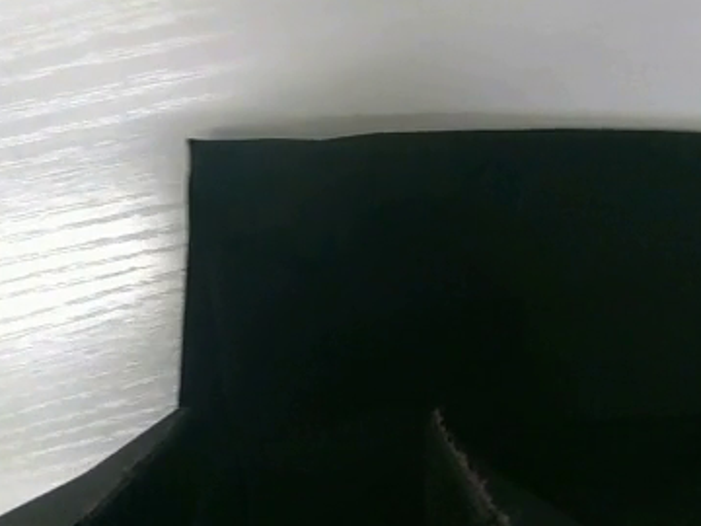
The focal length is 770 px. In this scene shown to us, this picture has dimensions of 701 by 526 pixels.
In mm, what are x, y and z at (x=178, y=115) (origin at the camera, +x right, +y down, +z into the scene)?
(-35, -29, 158)

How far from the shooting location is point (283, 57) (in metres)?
0.157

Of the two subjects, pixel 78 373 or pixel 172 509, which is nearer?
pixel 172 509

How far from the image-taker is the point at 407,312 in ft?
0.536

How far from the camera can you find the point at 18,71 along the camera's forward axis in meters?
0.155

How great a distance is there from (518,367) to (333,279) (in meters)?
0.045

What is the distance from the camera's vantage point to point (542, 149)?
15.9cm

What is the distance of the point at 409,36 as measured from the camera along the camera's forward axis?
0.157 metres

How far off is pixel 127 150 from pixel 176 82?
1.7 cm

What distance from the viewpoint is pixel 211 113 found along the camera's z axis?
15.8cm

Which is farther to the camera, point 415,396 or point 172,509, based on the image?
point 415,396

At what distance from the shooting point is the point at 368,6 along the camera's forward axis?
0.156 m

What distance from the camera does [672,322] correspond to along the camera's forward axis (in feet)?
0.543

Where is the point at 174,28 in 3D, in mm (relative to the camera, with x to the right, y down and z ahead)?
(-35, -46, 155)

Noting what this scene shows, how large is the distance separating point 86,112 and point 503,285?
3.65 inches

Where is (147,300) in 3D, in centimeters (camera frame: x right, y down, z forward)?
(-4.4, 0.8, 16.4)

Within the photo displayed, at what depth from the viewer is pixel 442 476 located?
0.375 feet

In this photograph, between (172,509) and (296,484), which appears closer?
(172,509)

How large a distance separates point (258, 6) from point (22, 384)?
0.095 metres

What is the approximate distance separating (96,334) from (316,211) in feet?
0.181

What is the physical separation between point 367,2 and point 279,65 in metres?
0.021
